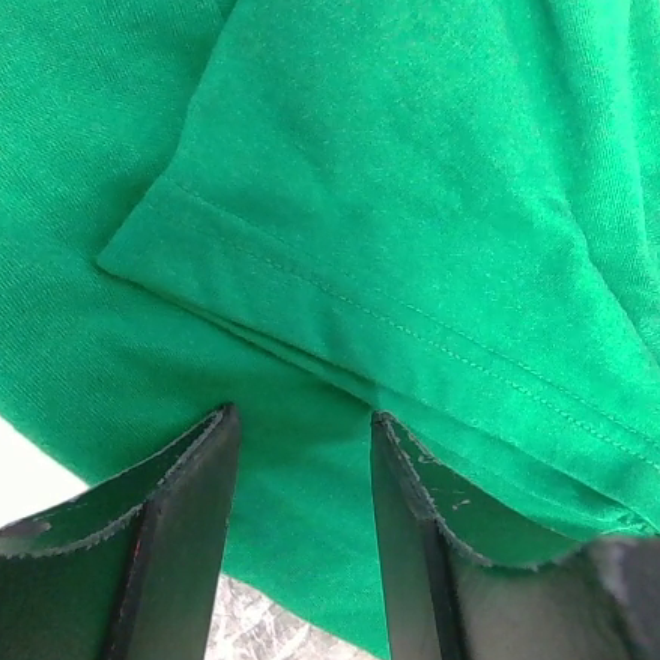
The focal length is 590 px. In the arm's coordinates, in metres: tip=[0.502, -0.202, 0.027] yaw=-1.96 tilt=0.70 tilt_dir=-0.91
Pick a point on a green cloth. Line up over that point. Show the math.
Green cloth: at (447, 185)
Where the gripper would land: (293, 415)
Offset right in the picture ≈ 0.040 m
Offset up in the picture ≈ 0.058 m
Picture right, in the arm's axes = (cos(yaw), sin(yaw)) = (cos(-1.96), sin(-1.96)) = (-0.379, -0.925)
Picture up, in the arm's axes = (-sin(yaw), cos(yaw)) = (0.925, -0.379)
Move = offset right × picture right + offset up × picture up = 0.040 × (-0.379, -0.925) + 0.058 × (0.925, -0.379) = (0.038, -0.059) m
Target = tip + move = (0.502, -0.202) + (0.038, -0.059) = (0.540, -0.261) m
Distance to move = √(0.038² + (-0.059)²) = 0.070 m
Lined up before moving (within 0.02 m)? 0.070 ≥ 0.02, so no
